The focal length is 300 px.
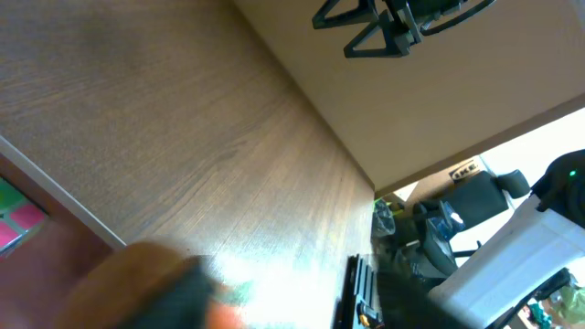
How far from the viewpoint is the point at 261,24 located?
2.545 feet

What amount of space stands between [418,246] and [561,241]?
2.021m

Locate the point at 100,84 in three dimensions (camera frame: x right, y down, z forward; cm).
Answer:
(-23.5, -9.9, 35.8)

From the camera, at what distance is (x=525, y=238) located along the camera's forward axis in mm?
311

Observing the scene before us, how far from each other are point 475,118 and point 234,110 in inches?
24.01

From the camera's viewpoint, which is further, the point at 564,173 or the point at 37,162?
the point at 564,173

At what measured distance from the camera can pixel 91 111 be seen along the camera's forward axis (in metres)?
0.334

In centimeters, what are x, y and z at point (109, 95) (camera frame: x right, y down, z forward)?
(-22.5, -8.6, 36.1)

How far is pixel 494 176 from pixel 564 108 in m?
1.435

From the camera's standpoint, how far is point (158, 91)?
42.5 cm

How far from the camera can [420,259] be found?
2.140 m

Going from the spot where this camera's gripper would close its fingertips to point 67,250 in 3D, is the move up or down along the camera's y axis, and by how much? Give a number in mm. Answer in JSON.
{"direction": "down", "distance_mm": 35}

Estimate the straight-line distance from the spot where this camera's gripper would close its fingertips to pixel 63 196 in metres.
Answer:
0.185

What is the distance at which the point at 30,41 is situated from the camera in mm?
319

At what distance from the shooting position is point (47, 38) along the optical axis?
335 millimetres

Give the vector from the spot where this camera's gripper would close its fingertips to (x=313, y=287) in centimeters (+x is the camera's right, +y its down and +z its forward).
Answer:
(3.3, 16.4, 38.6)

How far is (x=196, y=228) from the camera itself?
0.368 m

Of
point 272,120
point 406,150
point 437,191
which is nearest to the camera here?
point 272,120

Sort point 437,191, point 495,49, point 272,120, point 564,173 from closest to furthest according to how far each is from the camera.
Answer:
point 564,173 < point 272,120 < point 495,49 < point 437,191

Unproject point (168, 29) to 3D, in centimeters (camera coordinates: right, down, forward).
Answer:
(-21.5, -23.4, 50.9)

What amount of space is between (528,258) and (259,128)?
44.7 cm

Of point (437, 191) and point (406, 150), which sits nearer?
point (406, 150)

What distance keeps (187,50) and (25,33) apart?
235 mm

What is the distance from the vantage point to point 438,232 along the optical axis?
6.878 feet

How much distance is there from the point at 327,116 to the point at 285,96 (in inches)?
6.50

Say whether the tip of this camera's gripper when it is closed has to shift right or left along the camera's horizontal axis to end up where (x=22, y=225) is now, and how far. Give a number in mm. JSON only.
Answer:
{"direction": "left", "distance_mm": 182}

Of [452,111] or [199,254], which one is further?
[452,111]
